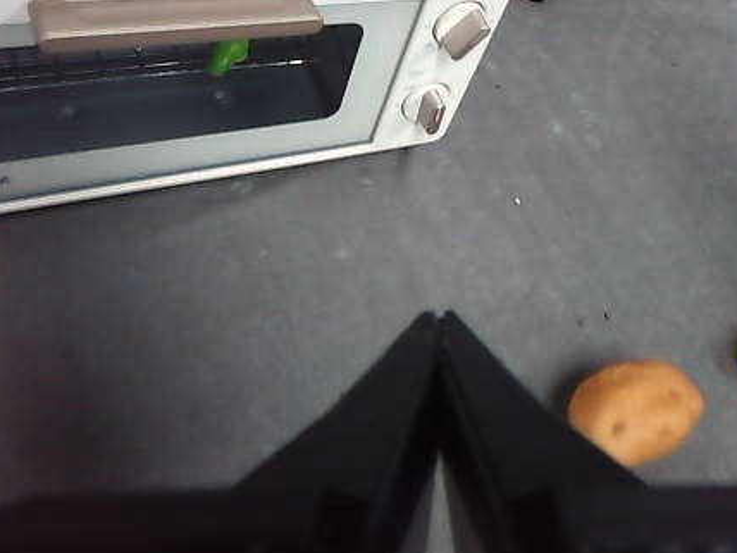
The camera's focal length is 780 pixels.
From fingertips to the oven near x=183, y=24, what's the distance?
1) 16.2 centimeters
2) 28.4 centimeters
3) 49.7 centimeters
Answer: 2) 28.4 centimeters
